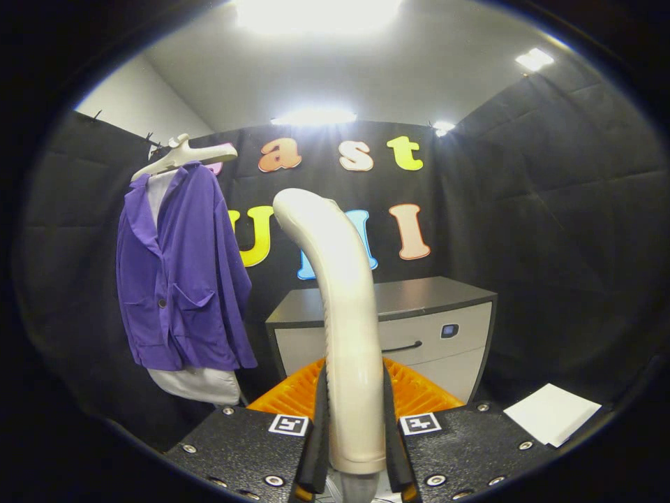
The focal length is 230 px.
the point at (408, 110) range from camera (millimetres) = 2548
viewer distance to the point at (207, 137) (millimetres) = 1081
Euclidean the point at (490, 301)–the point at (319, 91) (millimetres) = 3152
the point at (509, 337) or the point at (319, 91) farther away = point at (319, 91)
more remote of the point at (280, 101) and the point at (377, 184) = point at (280, 101)
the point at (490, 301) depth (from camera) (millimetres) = 410
